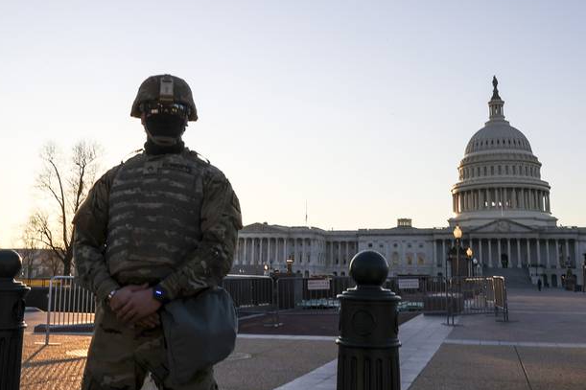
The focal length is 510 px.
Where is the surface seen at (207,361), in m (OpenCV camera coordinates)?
(-0.47, 0.92, 2.82)

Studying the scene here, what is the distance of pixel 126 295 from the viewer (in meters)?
2.84

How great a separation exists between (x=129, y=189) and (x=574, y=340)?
41.0 ft

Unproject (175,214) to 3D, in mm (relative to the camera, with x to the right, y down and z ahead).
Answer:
(-717, 119, 3153)

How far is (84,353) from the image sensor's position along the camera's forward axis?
10546 millimetres

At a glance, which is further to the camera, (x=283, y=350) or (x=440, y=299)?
(x=440, y=299)

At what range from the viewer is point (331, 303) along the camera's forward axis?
27637 mm

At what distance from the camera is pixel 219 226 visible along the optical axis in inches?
122

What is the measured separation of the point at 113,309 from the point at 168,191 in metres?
0.77

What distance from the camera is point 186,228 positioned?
3164 millimetres

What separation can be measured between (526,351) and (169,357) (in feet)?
32.0

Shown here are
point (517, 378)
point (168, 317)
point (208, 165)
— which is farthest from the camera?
point (517, 378)

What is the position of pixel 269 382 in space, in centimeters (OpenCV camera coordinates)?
(-36, 281, 756)

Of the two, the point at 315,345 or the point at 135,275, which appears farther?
the point at 315,345

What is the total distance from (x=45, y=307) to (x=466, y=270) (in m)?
50.0

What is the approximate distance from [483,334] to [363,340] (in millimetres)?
12224

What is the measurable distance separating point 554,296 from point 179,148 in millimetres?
47459

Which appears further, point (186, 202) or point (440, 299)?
point (440, 299)

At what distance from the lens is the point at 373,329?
2.79 m

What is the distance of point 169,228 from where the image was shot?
10.3 ft

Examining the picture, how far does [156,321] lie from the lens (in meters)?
2.89

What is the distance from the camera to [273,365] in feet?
29.6

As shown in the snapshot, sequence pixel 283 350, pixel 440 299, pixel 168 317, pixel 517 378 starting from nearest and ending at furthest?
pixel 168 317 → pixel 517 378 → pixel 283 350 → pixel 440 299
